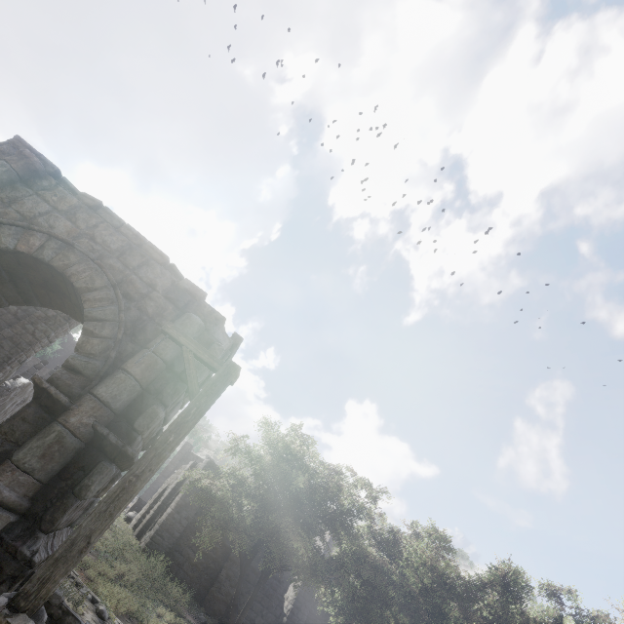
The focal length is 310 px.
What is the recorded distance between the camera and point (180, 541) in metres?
18.6

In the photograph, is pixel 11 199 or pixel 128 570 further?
pixel 128 570

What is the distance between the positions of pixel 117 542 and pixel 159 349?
13620 mm

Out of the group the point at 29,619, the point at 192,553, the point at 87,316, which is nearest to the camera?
the point at 29,619

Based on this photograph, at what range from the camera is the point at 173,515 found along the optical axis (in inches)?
738

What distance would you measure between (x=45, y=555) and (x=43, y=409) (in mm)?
2313

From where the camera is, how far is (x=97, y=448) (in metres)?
5.70

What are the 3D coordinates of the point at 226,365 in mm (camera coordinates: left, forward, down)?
(1474, 5391, 918)

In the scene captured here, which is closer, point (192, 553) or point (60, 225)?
point (60, 225)

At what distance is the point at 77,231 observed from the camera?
7.46 metres

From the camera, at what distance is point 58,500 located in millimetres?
5184

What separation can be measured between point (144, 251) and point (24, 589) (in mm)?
6554

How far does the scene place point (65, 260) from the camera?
6.99 meters

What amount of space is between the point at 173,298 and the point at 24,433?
367cm

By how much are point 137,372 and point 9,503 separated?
252 cm

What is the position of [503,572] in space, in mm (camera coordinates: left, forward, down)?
(-7469, 12164, 10168)

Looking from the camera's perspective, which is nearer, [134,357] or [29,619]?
[29,619]

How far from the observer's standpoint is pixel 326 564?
14.4 metres

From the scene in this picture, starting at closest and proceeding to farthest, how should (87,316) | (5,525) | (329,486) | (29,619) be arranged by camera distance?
(29,619)
(5,525)
(87,316)
(329,486)

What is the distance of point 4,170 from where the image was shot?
7.16 metres

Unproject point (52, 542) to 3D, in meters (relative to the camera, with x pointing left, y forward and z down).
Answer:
(4.50, 5.40, 3.99)

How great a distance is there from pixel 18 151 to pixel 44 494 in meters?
7.69

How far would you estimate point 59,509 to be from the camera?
5.15m
